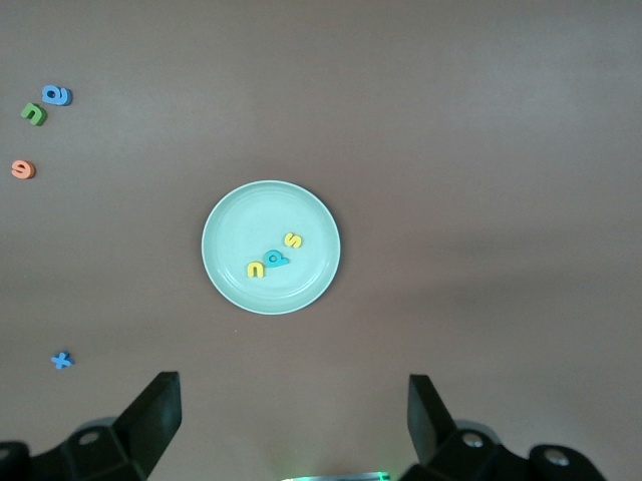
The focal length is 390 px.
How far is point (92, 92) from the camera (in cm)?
53.4
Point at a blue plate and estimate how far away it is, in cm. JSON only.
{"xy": [248, 224], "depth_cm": 57.2}
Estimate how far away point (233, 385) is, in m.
0.632
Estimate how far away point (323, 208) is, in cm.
55.3
